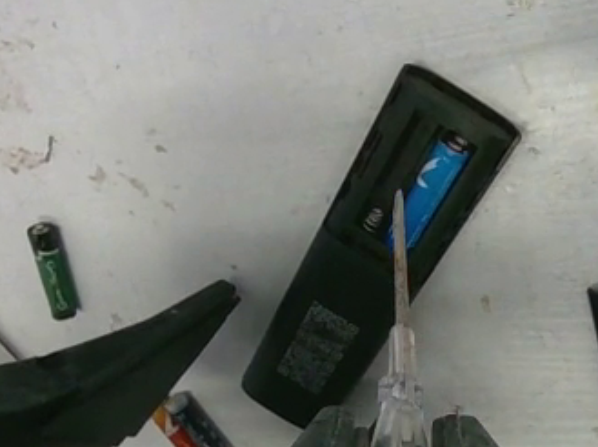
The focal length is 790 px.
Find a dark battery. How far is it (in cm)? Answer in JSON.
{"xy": [46, 238], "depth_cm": 31.5}
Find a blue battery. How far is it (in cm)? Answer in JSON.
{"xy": [453, 151], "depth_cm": 23.3}
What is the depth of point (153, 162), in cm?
28.4
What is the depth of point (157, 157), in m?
0.282
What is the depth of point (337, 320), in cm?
27.8
